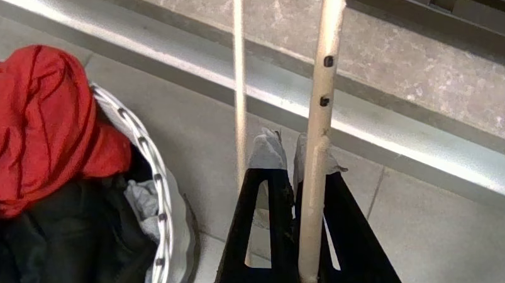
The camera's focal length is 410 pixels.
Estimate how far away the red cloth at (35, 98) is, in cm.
38.1
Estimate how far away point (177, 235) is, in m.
0.384
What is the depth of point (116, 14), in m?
0.638
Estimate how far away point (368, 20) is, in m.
0.506
